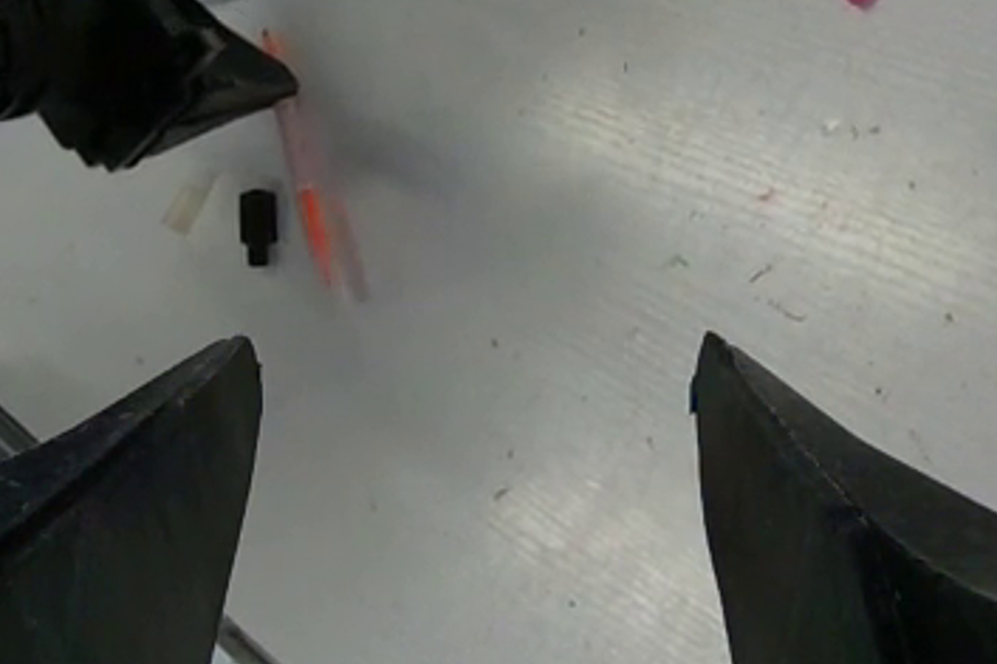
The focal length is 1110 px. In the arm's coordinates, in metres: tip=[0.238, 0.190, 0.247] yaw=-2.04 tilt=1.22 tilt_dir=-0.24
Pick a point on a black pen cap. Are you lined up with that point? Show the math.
Black pen cap: pixel (255, 224)
Spot straight below the gripper: (894, 469)
Error right in the picture: about -0.262 m
Error up in the picture: about 0.113 m
Picture right, in the arm's axes = (cos(yaw), sin(yaw)) = (cos(-2.04), sin(-2.04)) = (-0.452, -0.892)
Picture up, in the arm's axes = (-sin(yaw), cos(yaw)) = (0.892, -0.452)
Move = error right * picture right + error up * picture up = -0.262 * (-0.452, -0.892) + 0.113 * (0.892, -0.452) = (0.219, 0.183) m
New position = tip + move = (0.238, 0.190) + (0.219, 0.183) = (0.457, 0.373) m
Length of the move = sqrt(0.219^2 + 0.183^2) = 0.285 m
Lined up (within 0.02 m)? 0.285 >= 0.02, so no
